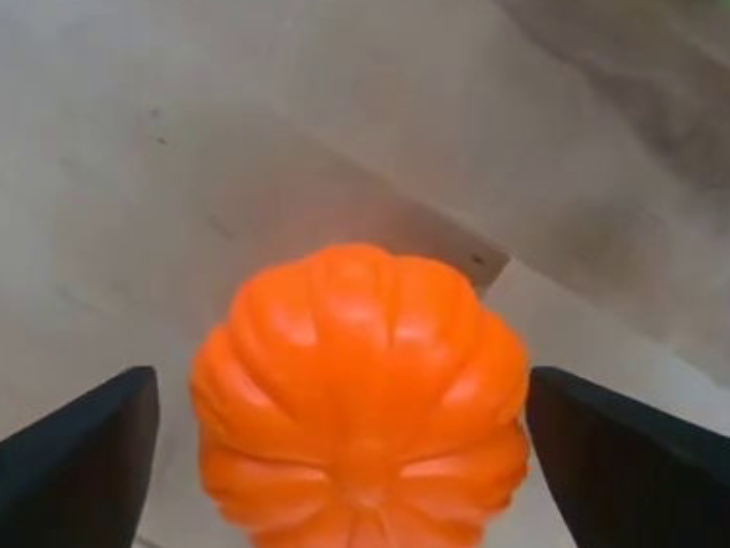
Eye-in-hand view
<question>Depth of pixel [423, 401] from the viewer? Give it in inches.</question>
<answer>3.2 inches.</answer>
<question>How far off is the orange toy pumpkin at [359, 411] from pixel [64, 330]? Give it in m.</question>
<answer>0.066 metres.</answer>
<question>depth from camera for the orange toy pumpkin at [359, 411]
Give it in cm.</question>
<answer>8.1 centimetres.</answer>
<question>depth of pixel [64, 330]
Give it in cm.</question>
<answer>11.4 centimetres.</answer>
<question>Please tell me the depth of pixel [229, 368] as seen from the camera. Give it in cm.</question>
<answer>8.5 centimetres.</answer>
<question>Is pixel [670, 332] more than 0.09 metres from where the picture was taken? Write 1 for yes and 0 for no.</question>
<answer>1</answer>
